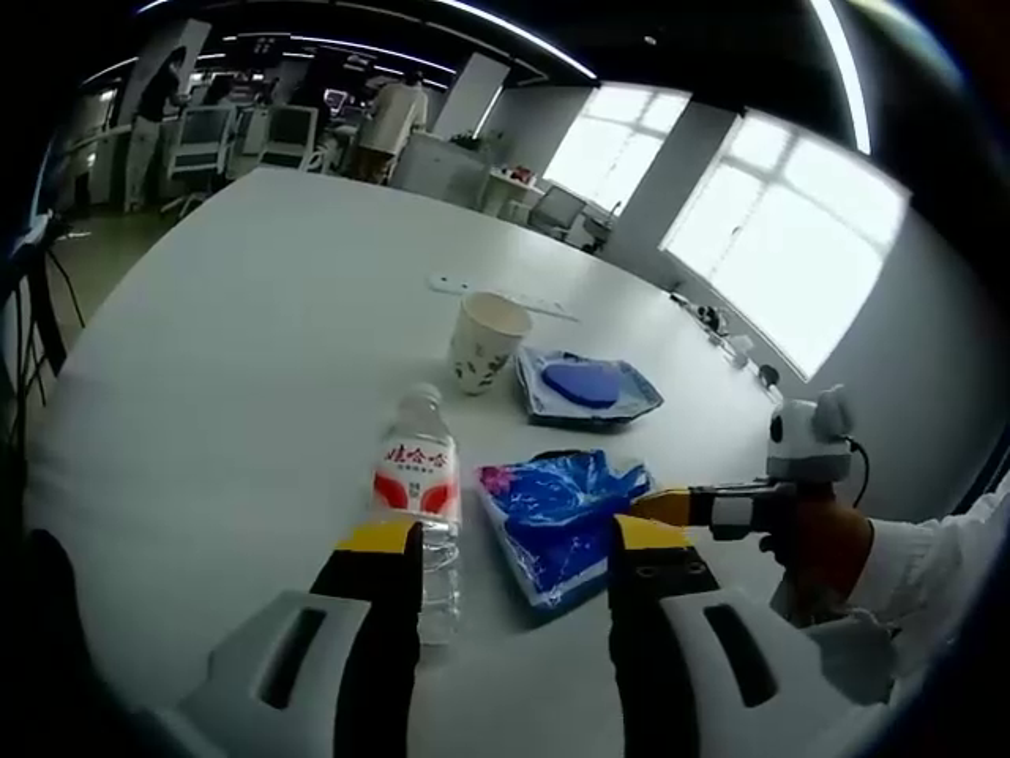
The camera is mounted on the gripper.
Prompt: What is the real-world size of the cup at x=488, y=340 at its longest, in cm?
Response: 9.4 centimeters.

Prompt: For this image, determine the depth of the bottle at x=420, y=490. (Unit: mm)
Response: 160 millimeters.

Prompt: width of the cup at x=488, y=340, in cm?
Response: 5.7 centimeters.

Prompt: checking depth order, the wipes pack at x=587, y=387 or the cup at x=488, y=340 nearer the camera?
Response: The cup.

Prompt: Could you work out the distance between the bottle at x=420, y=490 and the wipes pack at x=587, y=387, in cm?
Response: 27.4 centimeters.

